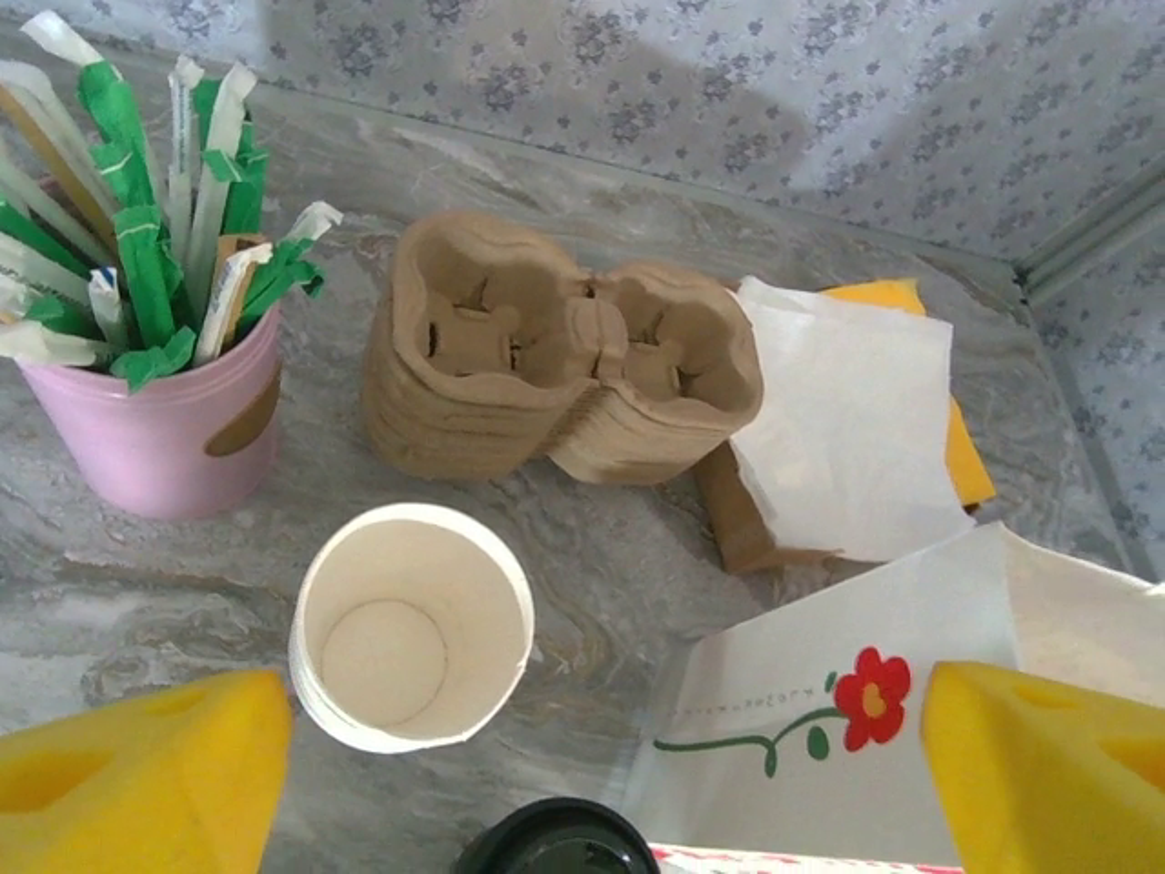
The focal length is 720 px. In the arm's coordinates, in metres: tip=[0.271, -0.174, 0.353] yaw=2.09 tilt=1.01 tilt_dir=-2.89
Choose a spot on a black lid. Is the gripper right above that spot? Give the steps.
Black lid: pixel (556, 836)
Spot straight below the gripper: (355, 803)
Gap right in the picture ~ 0.069 m
Gap up in the picture ~ -0.014 m
Picture right, in the arm's axes = (cos(yaw), sin(yaw)) = (cos(2.09), sin(2.09)) = (-0.496, 0.868)
Picture up, in the arm's axes = (-sin(yaw), cos(yaw)) = (-0.868, -0.496)
Move = gap right * picture right + gap up * picture up = 0.069 * (-0.496, 0.868) + (-0.014) * (-0.868, -0.496) = (-0.022, 0.067) m
Target = tip + move = (0.271, -0.174) + (-0.022, 0.067) = (0.249, -0.107) m
Length of the move = sqrt((-0.022)**2 + 0.067**2) = 0.071 m
Lined up (within 0.02 m)? 0.071 >= 0.02, so no
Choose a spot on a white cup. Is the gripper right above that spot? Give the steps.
White cup: pixel (414, 610)
Spot straight below the gripper: (355, 803)
Gap right in the picture ~ 0.011 m
Gap up in the picture ~ 0.087 m
Picture right, in the arm's axes = (cos(yaw), sin(yaw)) = (cos(2.09), sin(2.09)) = (-0.496, 0.868)
Picture up, in the arm's axes = (-sin(yaw), cos(yaw)) = (-0.868, -0.496)
Move = gap right * picture right + gap up * picture up = 0.011 * (-0.496, 0.868) + 0.087 * (-0.868, -0.496) = (-0.081, -0.034) m
Target = tip + move = (0.271, -0.174) + (-0.081, -0.034) = (0.190, -0.208) m
Length of the move = sqrt((-0.081)**2 + (-0.034)**2) = 0.088 m
Lined up (within 0.02 m)? 0.088 >= 0.02, so no
